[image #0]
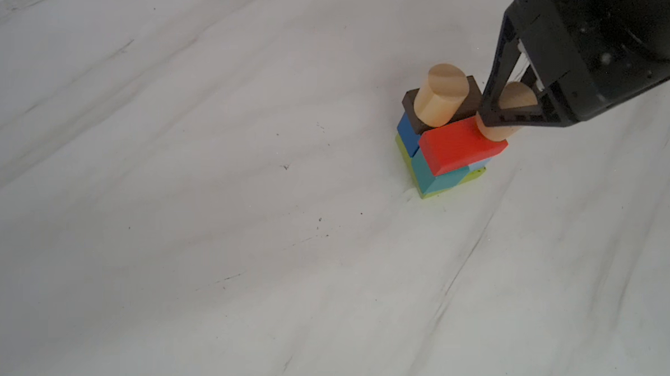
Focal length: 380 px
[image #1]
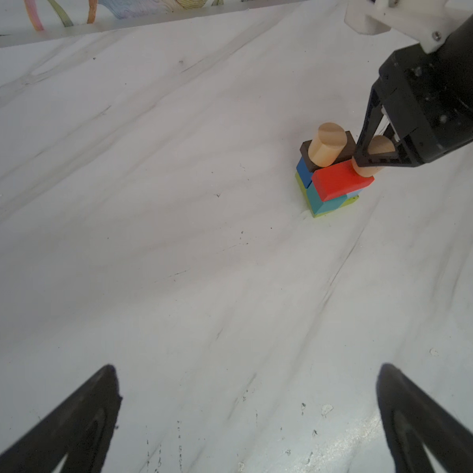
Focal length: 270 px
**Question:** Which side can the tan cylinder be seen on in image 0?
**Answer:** right

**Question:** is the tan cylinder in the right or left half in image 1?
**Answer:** right

